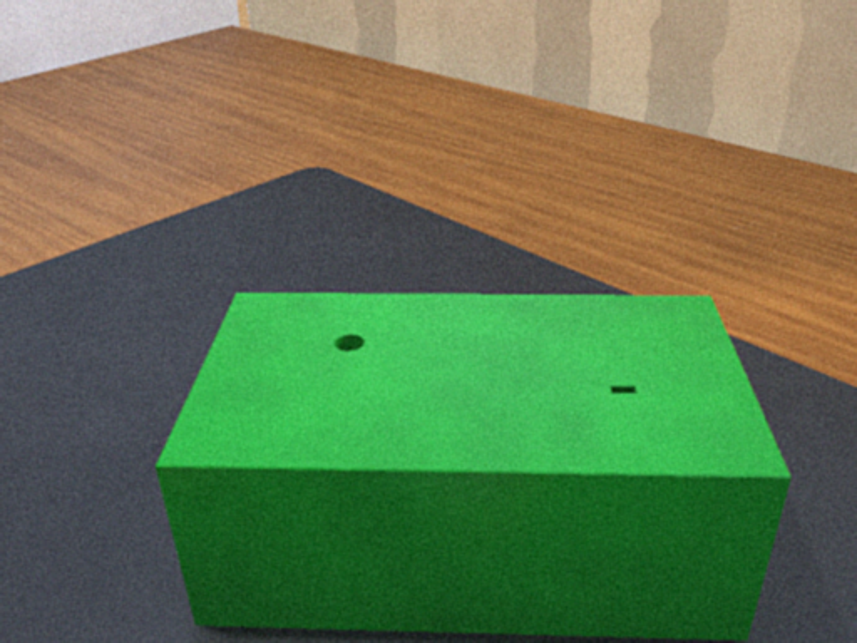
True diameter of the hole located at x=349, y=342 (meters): 0.01 m
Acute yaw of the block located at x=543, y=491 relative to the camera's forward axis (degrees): 86°
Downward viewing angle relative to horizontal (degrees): 32°
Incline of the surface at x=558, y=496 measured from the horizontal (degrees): 90°
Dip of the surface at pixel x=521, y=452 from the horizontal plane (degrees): 0°
